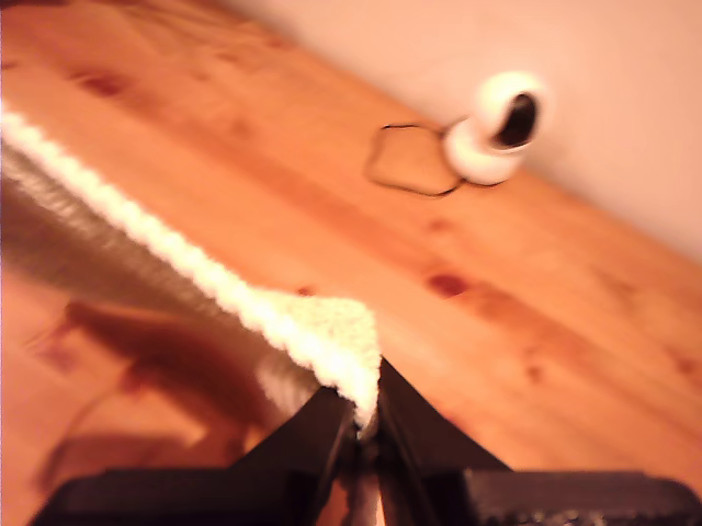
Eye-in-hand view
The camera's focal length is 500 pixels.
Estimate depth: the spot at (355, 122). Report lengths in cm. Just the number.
60.2
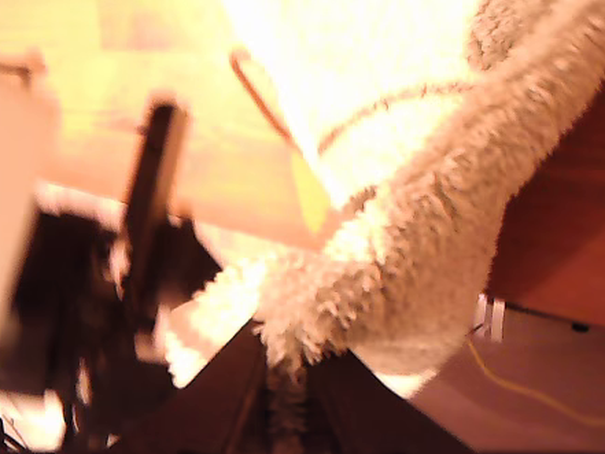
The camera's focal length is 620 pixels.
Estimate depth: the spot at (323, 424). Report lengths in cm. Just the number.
9.6
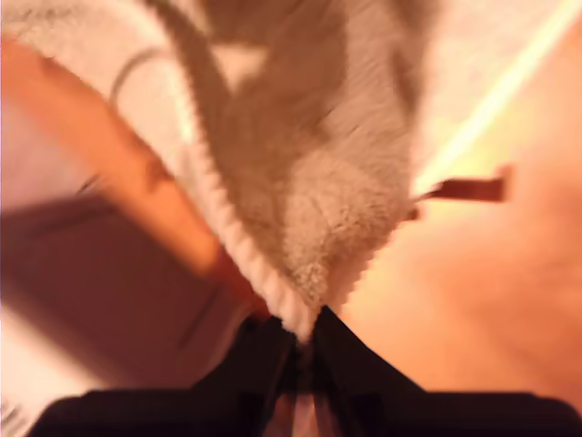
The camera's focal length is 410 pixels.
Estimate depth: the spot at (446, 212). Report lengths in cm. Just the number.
21.4
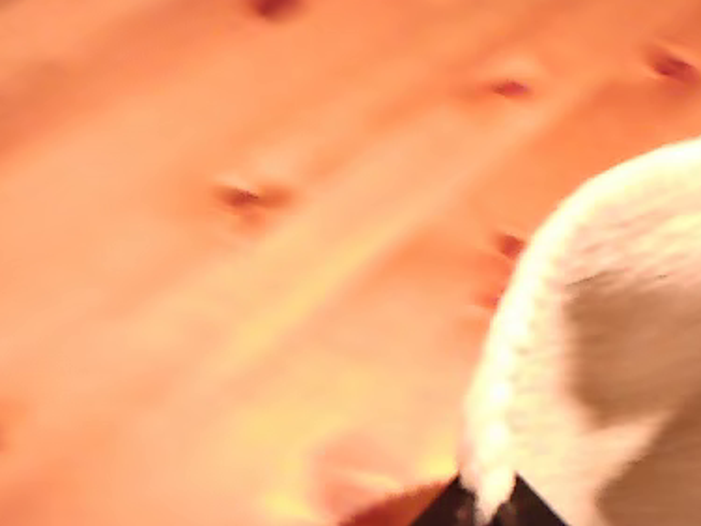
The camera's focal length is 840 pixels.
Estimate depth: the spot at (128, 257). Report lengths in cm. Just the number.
38.4
